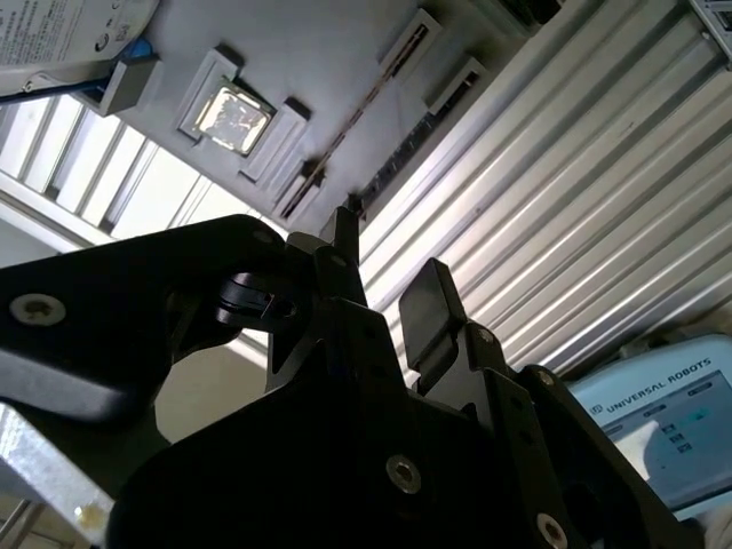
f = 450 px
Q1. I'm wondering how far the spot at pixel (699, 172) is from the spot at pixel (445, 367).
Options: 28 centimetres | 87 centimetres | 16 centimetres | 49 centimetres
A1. 28 centimetres

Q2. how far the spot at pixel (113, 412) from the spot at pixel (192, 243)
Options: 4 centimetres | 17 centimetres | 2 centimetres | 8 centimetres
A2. 4 centimetres

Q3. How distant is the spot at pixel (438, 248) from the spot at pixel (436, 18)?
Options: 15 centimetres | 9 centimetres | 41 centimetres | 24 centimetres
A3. 15 centimetres

